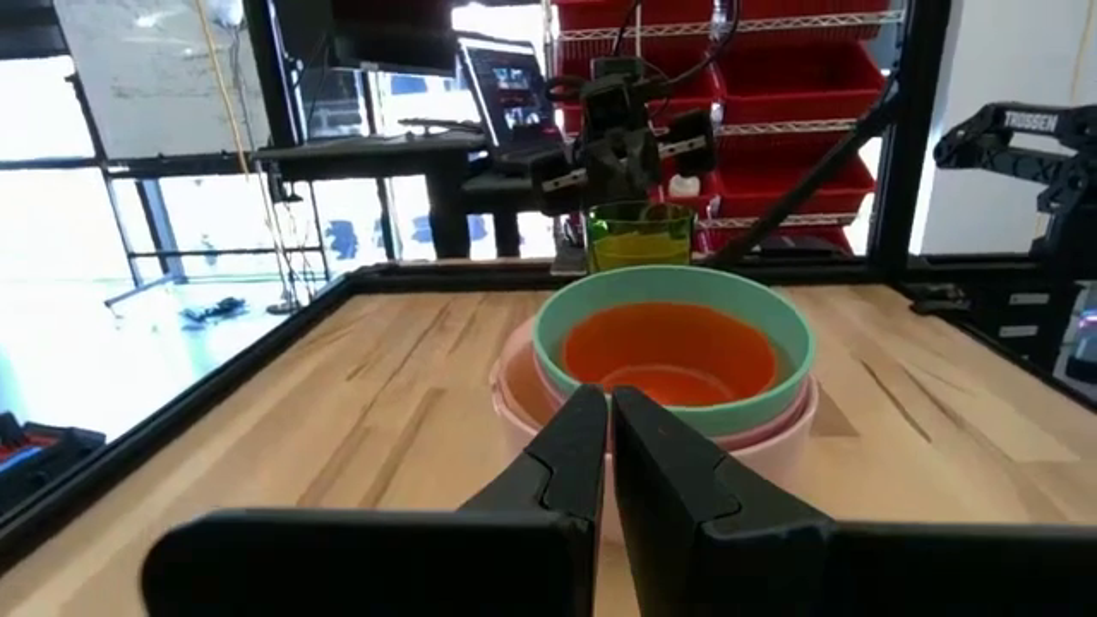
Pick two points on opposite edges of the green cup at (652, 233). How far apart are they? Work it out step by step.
Physical size ≈ 9.6 cm
Edge pixels: (587, 238), (693, 230)
Size in the image = √((693 - 587)² + (238 - 230)²) = 106 px
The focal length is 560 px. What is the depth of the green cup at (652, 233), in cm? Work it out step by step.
Depth = focal length × physical size / size in the image = 560 × 9.6 / 106 = 50.7 cm
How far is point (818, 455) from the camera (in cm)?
37.4
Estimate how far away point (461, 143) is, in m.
1.10
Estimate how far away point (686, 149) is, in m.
0.56
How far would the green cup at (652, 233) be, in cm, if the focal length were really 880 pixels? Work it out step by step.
Depth = focal length × physical size / size in the image = 880 × 9.6 / 106 = 79.7 cm
